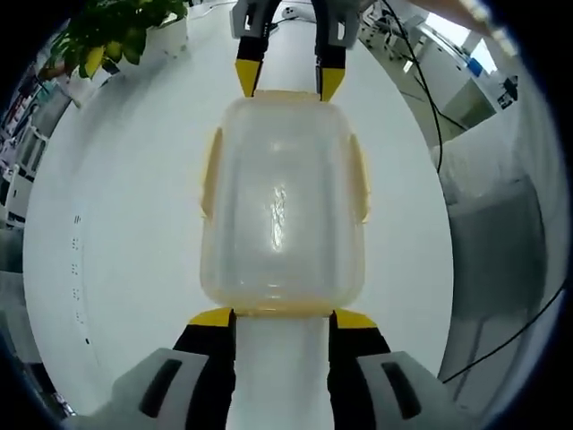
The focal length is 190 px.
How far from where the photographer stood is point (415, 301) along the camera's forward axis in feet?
0.586

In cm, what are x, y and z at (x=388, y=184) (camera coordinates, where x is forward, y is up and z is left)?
(21.0, 4.8, -13.3)

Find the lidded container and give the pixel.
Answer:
(283, 206)

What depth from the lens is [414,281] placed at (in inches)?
7.25

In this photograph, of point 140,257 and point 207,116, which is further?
point 207,116

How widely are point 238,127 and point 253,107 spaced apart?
0.040 meters

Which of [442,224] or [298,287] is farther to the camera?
[442,224]

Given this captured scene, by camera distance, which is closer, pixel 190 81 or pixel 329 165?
pixel 329 165

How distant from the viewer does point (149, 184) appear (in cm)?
19.3

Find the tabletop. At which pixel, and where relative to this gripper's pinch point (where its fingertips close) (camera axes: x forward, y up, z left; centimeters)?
[125,233], offset (5.3, 3.6, 19.6)

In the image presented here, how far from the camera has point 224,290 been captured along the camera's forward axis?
0.172 metres

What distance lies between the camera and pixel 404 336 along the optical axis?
16.8 cm

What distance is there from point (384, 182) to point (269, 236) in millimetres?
159

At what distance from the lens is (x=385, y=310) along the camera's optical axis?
0.176 metres

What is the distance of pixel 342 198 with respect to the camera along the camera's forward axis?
0.624 ft

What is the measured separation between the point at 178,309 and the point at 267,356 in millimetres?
106

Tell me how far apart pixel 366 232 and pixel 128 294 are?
0.963 ft

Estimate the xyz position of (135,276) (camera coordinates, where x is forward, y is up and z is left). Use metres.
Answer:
(0.167, -0.064, 0.175)

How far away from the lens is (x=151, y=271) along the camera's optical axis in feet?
0.560
